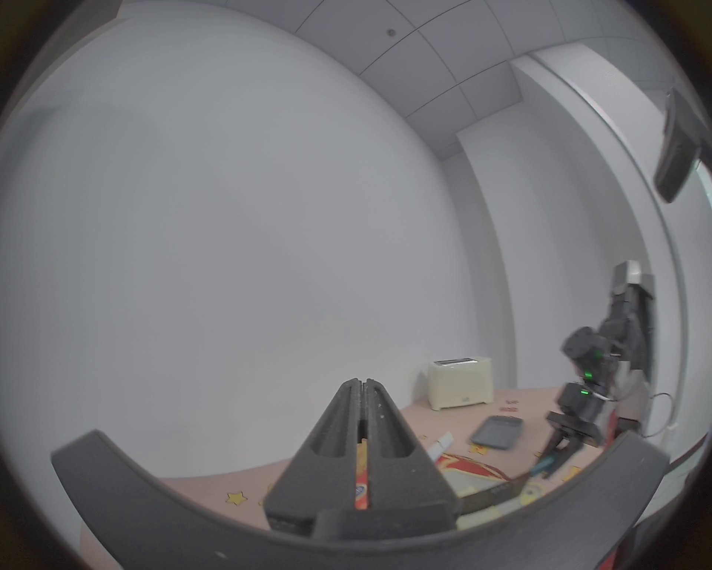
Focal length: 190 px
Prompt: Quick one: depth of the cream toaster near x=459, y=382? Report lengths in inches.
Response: 24.0 in

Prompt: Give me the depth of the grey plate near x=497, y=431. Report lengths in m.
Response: 0.343 m

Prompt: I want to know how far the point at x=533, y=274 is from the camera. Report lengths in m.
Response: 1.118 m

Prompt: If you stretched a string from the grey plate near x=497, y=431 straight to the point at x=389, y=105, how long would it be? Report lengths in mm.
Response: 2326 mm

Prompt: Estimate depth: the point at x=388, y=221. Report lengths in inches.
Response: 33.3 in

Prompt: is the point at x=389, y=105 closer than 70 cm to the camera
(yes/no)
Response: No

